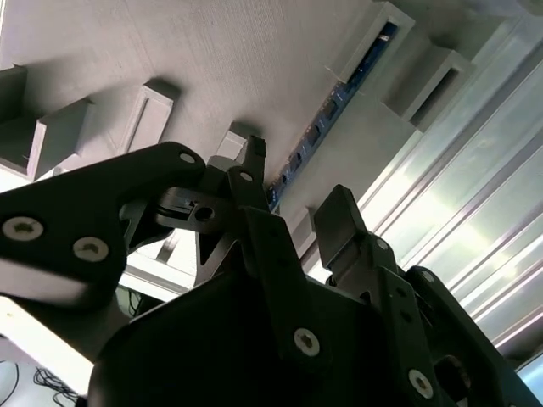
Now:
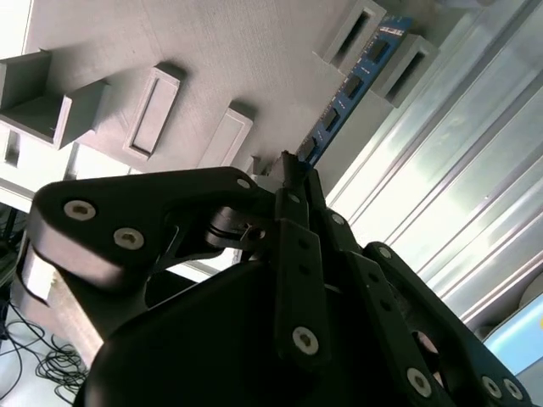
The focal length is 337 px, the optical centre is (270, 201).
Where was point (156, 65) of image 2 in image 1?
[146, 83]
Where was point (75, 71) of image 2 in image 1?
[54, 89]
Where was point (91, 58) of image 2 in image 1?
[72, 75]
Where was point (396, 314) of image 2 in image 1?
on the gripper
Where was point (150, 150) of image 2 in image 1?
hidden
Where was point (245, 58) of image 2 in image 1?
[248, 74]
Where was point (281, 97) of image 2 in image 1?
[288, 118]
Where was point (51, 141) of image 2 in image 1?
[24, 171]
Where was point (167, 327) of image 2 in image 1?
on the gripper
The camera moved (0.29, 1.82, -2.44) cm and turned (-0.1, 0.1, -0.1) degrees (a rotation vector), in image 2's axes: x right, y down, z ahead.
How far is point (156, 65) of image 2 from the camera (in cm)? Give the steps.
Same point in image 1: (146, 83)
Lens distortion: small
With the camera's turn undone = (146, 83) rotated by (0.1, -0.1, 0.1) degrees = (145, 82)
Disparity in y = 82 - 65 = 17 px
Pixels from centre = 82 - 201 = -119 px
Depth = (focal length * move down - pixels from centre * move ahead) / disparity = (337 * 1.82 - (-119) * (-2.44)) / 17 = (613.34 - 290.36) / 17 = 322.98 / 17 = 19.0 cm
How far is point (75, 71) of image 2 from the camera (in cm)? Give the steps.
Same point in image 1: (54, 89)
Lens distortion: small
With the camera's turn undone = (54, 89) rotated by (0.1, -0.1, 0.1) degrees = (53, 88)
Disparity in x = 53 - 75 = -22 px
Pixels from centre = 53 - 270 = -217 px
Depth = (focal length * move right - pixels from centre * move ahead) / disparity = (337 * 0.29 - (-217) * (-2.44)) / (-22) = (97.73 - 529.48) / (-22) = -431.75 / (-22) = 19.6 cm
